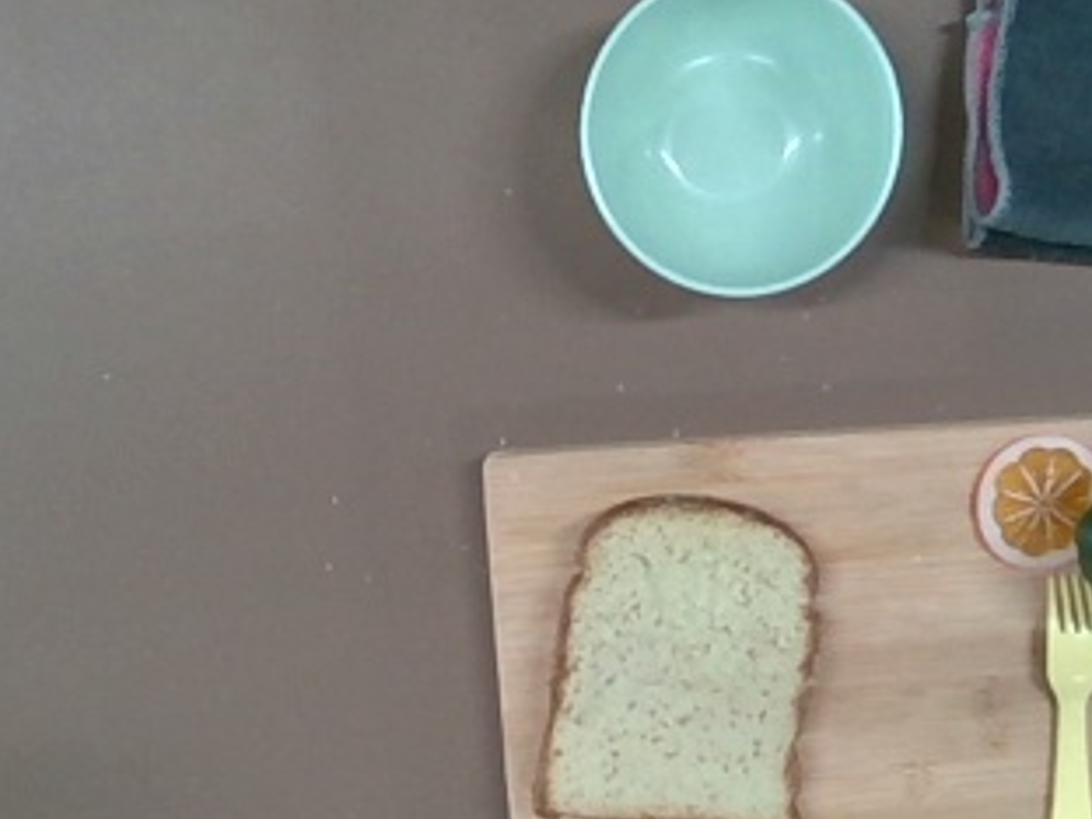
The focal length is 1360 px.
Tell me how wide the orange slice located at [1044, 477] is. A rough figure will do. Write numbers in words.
Forty-seven millimetres.
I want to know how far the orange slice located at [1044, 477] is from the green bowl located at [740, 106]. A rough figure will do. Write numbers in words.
One hundred ninety-eight millimetres.
